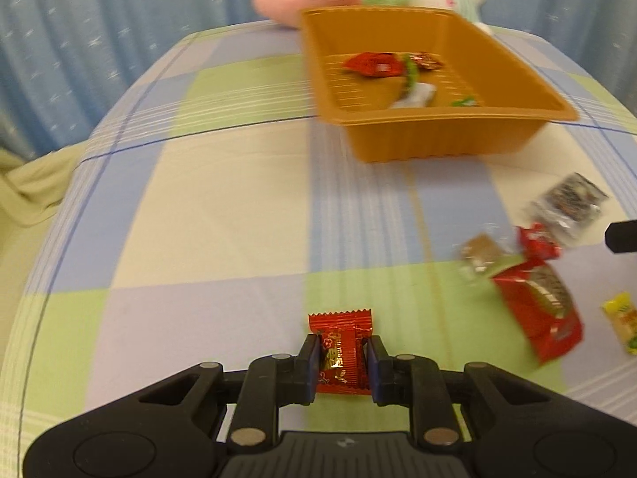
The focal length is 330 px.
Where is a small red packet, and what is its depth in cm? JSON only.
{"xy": [342, 332], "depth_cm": 15.5}
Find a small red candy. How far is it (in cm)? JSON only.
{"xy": [539, 244], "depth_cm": 19.0}
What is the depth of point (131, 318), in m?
0.183
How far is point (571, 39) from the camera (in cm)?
60.3
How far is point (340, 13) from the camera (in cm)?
32.3
